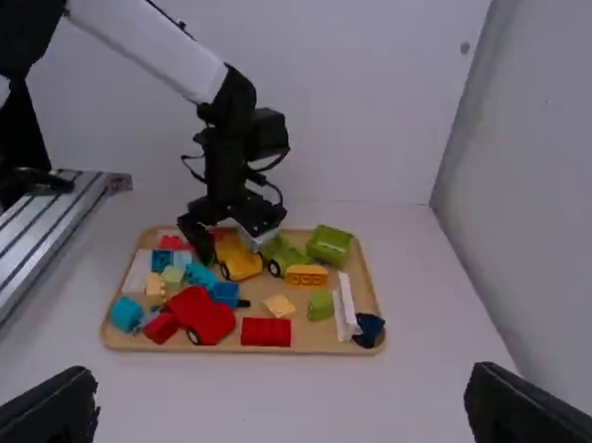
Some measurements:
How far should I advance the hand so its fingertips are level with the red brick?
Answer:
0.333 m.
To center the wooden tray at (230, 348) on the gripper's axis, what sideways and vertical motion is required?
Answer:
0.065 m to the left, 0.264 m down.
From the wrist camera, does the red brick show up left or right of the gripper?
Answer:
Left.
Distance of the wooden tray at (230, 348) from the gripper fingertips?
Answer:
0.418 m.
